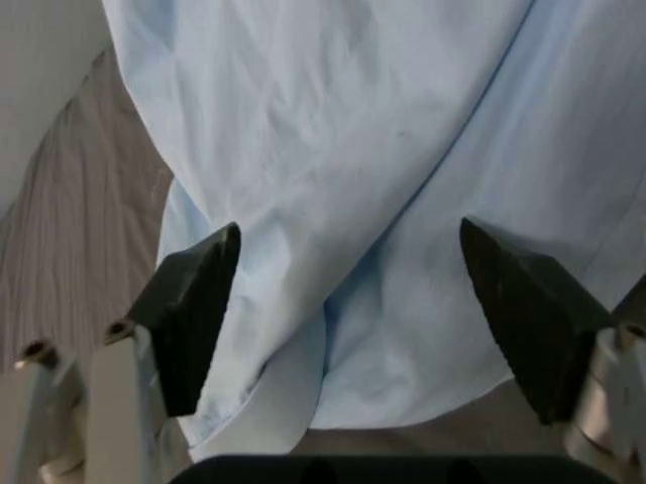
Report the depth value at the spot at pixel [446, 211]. The distance from the camera to the spot at pixel [446, 211] is 13.3 centimeters.
